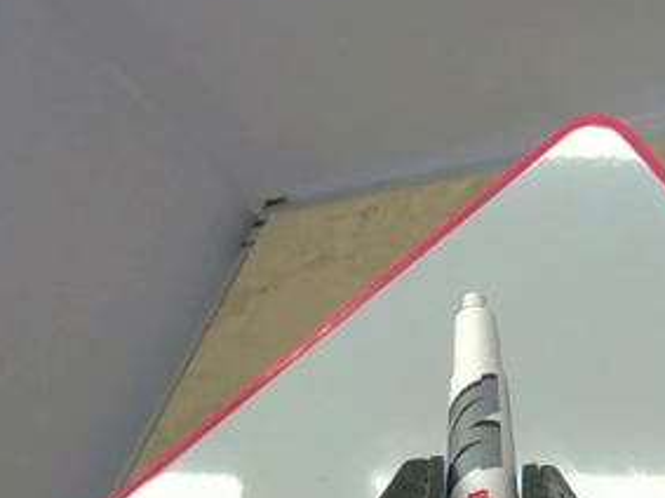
Between the spot at (353, 76) and the spot at (130, 97), what's the distance?
1: 1.223 m 2: 0.733 m 3: 0.263 m 4: 0.439 m
=> 3
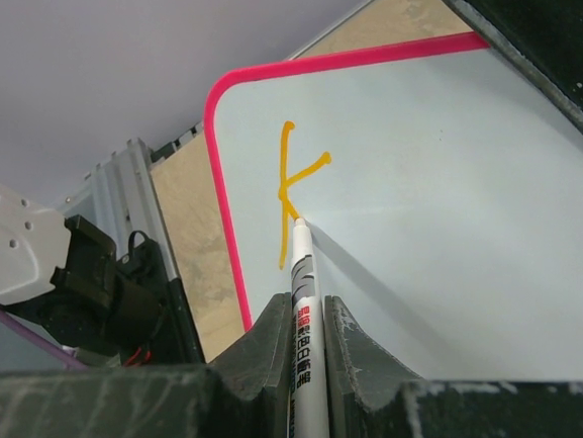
Between the spot at (368, 285) and the spot at (549, 274), what's the distance?
1: 0.006 m 2: 0.014 m 3: 0.029 m 4: 0.063 m
=> 4
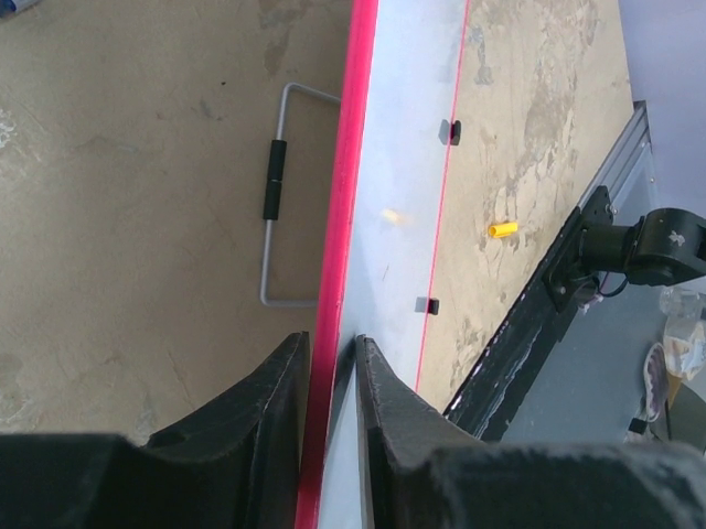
Between the spot at (84, 407) and the spot at (46, 377), what's the distance?
=> 0.027 m
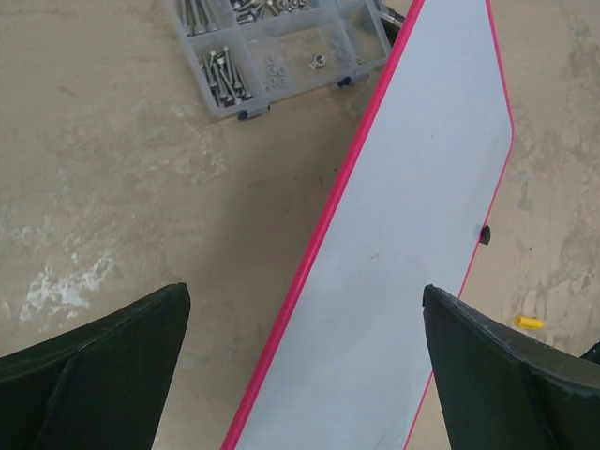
Between the spot at (231, 254) and the spot at (335, 69), what's the distance?
1: 0.225 m 2: 0.326 m 3: 0.155 m
=> 1
